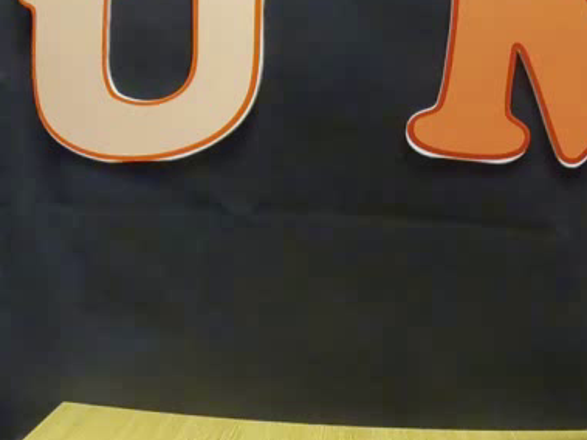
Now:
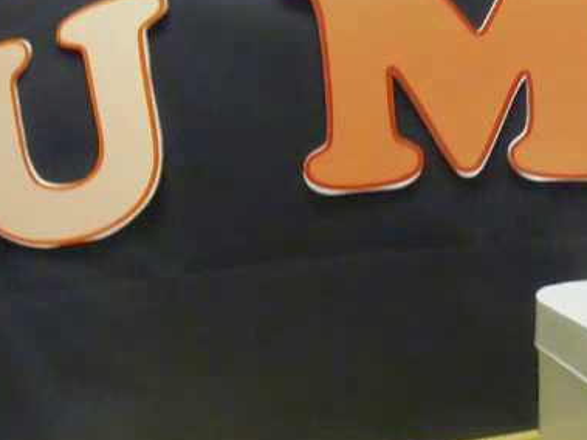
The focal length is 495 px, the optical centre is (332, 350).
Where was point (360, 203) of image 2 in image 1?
[454, 172]
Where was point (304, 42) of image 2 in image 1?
[434, 2]
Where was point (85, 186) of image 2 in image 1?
[166, 105]
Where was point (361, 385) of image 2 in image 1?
[411, 357]
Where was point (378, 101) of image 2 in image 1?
[497, 74]
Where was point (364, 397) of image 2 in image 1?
[411, 370]
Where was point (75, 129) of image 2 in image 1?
[167, 46]
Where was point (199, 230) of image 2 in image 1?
[281, 169]
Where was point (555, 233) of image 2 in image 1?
out of view
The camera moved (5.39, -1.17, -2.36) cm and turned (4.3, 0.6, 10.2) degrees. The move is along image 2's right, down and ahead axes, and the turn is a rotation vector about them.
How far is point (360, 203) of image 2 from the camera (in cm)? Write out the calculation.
In image 1: (454, 172)
Lens distortion: too large to triangulate
Depth: about 48.6 cm
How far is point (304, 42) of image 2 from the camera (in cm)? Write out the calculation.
In image 1: (434, 2)
Lens distortion: too large to triangulate
Depth: about 40.2 cm
